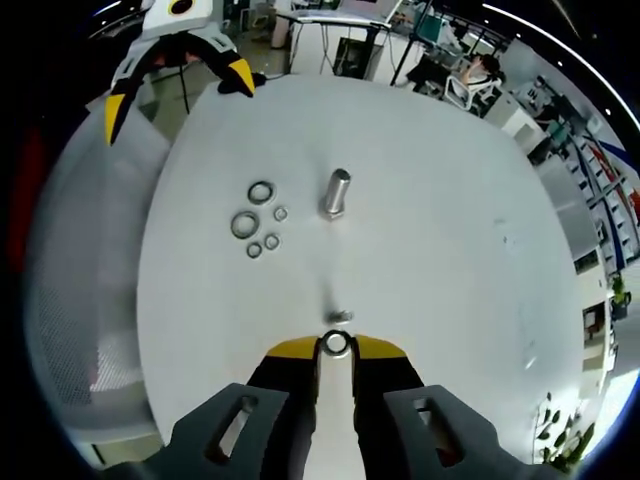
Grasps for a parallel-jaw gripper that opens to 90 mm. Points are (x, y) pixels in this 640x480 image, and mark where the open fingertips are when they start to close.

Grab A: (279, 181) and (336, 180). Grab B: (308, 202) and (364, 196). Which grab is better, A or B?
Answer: B

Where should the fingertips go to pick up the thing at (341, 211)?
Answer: [[316, 188], [353, 201]]

